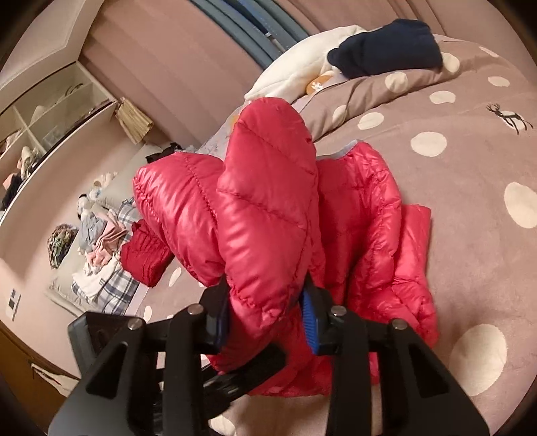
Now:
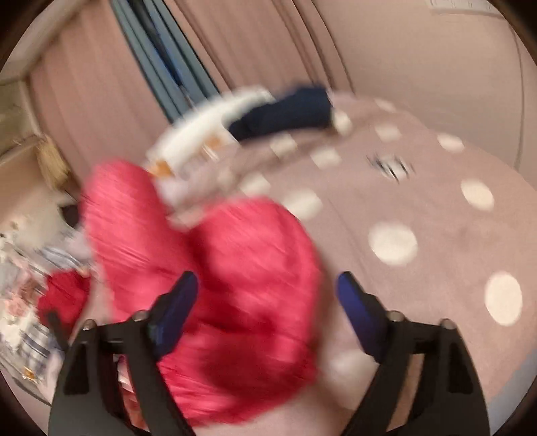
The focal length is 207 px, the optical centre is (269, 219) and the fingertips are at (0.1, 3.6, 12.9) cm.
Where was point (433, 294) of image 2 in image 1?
out of view
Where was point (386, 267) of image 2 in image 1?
[520, 231]
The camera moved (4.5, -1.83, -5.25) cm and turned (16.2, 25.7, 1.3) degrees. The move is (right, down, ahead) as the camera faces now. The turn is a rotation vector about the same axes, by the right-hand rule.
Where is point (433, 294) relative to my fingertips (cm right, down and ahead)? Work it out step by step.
In image 1: out of view, so can't triangulate
Depth by eye: about 16.6 cm
Right of the camera: about 18.3 cm
Down from the camera: about 8.4 cm
From the fingertips = (right, down, depth) - fingertips = (18.3, 8.4, 16.6) - (0.1, 3.6, 12.9) = (18.2, 4.8, 3.7) cm
Between the fingers? no
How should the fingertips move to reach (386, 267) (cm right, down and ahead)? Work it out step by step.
In image 1: (520, 231)
Lens distortion: too large to triangulate
Depth by eye: about 21.9 cm
Right of the camera: about 14.3 cm
Down from the camera: about 5.8 cm
From the fingertips = (right, down, depth) - fingertips = (14.3, 5.8, 21.9) - (0.1, 3.6, 12.9) = (14.2, 2.2, 9.0) cm
Between the fingers? no
